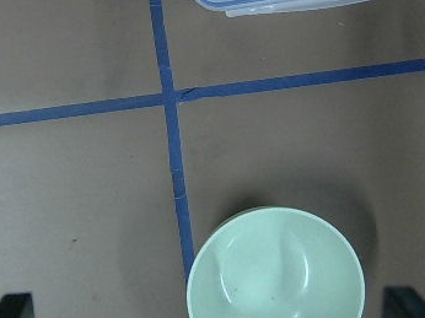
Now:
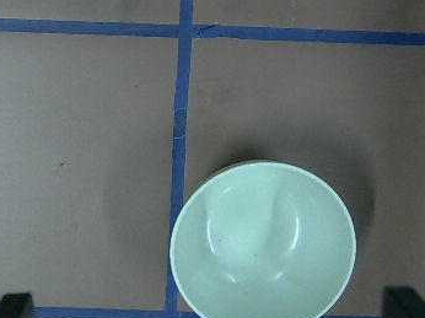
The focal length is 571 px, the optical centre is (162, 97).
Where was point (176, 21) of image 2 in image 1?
[159, 90]
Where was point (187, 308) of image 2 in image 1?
out of view
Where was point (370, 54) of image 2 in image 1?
[343, 91]
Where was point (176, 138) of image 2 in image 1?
[177, 198]
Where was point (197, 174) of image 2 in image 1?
[202, 230]
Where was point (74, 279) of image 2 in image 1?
out of view
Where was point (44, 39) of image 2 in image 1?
[41, 127]
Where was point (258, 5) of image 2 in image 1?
[231, 63]
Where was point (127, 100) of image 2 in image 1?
[125, 170]
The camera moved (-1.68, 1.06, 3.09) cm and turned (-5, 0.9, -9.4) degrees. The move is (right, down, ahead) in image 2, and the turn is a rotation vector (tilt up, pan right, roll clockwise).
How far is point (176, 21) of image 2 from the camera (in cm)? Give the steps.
Match in image 1: (159, 90)
Lens distortion: small
With the camera's turn undone = (159, 90) rotated by (5, -0.9, 9.4) degrees = (155, 39)
Parallax in x = 155 - 176 = -21 px
Pixels from centre = 155 - 162 = -7 px
Depth = (focal length · move right - pixels from centre · move ahead) / parallax = (571 · (-1.68) - (-7) · 3.09) / (-21) = (-959.28 - (-21.63)) / (-21) = -937.65 / (-21) = 44.6 cm
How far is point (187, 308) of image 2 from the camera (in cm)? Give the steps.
Match in image 1: out of view, so can't triangulate
Depth by eye ≈ 48.2 cm
